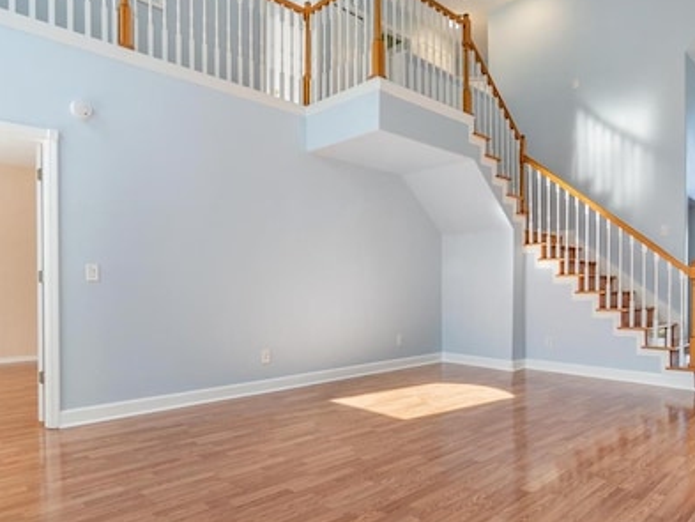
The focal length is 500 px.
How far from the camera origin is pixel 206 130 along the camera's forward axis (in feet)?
15.0

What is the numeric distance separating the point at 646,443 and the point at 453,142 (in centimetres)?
334

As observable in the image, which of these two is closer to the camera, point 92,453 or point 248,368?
point 92,453

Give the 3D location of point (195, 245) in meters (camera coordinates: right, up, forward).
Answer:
(-1.32, 0.13, 4.46)

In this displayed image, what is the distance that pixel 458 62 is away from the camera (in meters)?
5.89

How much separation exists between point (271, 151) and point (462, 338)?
3402 millimetres

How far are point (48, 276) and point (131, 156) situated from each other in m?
1.13

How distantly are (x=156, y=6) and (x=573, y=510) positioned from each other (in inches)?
231

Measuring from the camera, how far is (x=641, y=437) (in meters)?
3.35

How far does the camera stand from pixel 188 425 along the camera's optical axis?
374 centimetres

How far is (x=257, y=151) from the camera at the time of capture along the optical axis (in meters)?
4.91

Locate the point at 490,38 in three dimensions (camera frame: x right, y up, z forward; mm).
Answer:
(2271, 3490, 8115)

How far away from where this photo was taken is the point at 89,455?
3103 mm

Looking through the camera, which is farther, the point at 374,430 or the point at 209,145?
the point at 209,145

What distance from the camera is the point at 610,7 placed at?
6.79m

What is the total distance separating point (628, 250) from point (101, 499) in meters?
6.14

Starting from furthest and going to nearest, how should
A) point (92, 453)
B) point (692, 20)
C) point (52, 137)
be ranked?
point (692, 20)
point (52, 137)
point (92, 453)

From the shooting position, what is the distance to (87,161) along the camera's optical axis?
155 inches

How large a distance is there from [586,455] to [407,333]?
3.36 m

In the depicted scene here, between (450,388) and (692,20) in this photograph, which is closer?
(450,388)

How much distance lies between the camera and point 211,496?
249cm

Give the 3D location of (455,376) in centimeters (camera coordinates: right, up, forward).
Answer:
(123, -131, 561)

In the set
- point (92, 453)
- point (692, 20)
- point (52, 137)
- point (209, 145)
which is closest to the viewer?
point (92, 453)
